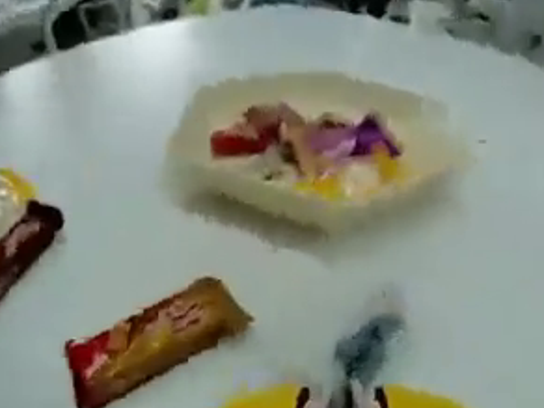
<question>Taking depth into account, what's the distance between the point at (x=362, y=258) and the point at (x=163, y=215)? In centimetres, please.</question>
<answer>11.7</answer>
<question>Given the point at (x=492, y=332) and the point at (x=539, y=276), return the one farther from the camera.</question>
<answer>point at (x=539, y=276)</answer>
<question>How far are the point at (x=17, y=285) and the point at (x=539, y=276) from each other? In centimetres, please.</question>
<answer>30.1</answer>
<question>Is it the point at (x=163, y=215) or the point at (x=408, y=295) that's farther from the camera?</question>
<answer>point at (x=163, y=215)</answer>
